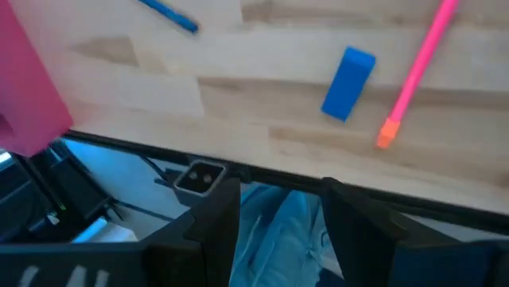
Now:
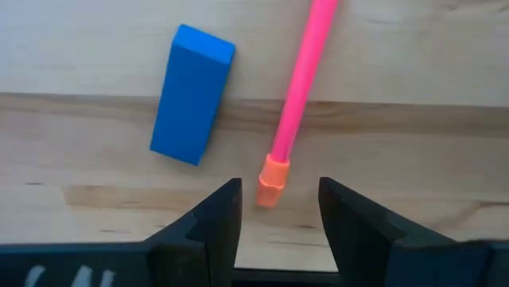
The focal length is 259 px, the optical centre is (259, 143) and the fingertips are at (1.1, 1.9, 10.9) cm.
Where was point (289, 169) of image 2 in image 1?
[399, 126]
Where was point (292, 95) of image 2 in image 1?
[407, 85]
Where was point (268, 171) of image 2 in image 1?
[386, 127]
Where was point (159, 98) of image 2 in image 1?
[330, 85]
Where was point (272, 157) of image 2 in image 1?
[390, 119]
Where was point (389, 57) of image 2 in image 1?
[475, 62]
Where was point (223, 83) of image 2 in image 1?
[366, 77]
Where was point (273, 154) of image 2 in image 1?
[390, 118]
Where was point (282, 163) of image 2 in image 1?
[395, 123]
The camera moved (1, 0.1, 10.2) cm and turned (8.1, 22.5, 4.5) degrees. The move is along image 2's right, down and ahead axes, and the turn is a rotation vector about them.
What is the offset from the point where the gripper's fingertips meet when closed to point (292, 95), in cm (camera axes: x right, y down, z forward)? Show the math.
Same point in image 1: (407, 85)
Lens distortion: small
Without the rotation = (407, 85) rotated by (-8.1, -22.5, -4.5) degrees = (287, 121)
Disparity in y = 121 - 95 = 26 px
Pixels from centre = 121 - 143 = -22 px
Depth = (focal length · move down - pixels from centre · move ahead) / disparity = (259 · 0.1 - (-22) · 10.2) / 26 = (25.9 - (-224.4)) / 26 = 250.3 / 26 = 9.6 cm
Right of the camera = (x - centre x) · depth / focal length = (292 - 259) · 9.6 / 259 = 1.2 cm
Down from the camera = (y - centre y) · depth / focal length = (95 - 143) · 9.6 / 259 = -1.8 cm
Offset = (right, down, depth) - fingertips = (1.2, -1.8, 9.6) - (1.1, 1.9, 10.9) = (0.1, -3.7, -1.3) cm
Is that point where the fingertips would close? no
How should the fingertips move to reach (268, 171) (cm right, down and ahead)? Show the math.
Same point in image 1: (386, 127)
Lens distortion: small
Without the rotation = (386, 127) rotated by (-8.1, -22.5, -4.5) degrees = (275, 159)
Disparity in y = 159 - 171 = -12 px
Pixels from centre = 159 - 143 = 16 px
Depth = (focal length · move down - pixels from centre · move ahead) / disparity = (259 · 0.1 - 16 · 10.2) / (-12) = (25.9 - 163.2) / (-12) = -137.3 / (-12) = 11.4 cm
Right of the camera = (x - centre x) · depth / focal length = (268 - 259) · 11.4 / 259 = 0.4 cm
Down from the camera = (y - centre y) · depth / focal length = (171 - 143) · 11.4 / 259 = 1.2 cm
Offset = (right, down, depth) - fingertips = (0.4, 1.2, 11.4) - (1.1, 1.9, 10.9) = (-0.7, -0.7, 0.5) cm
Is that point where the fingertips would close? maybe
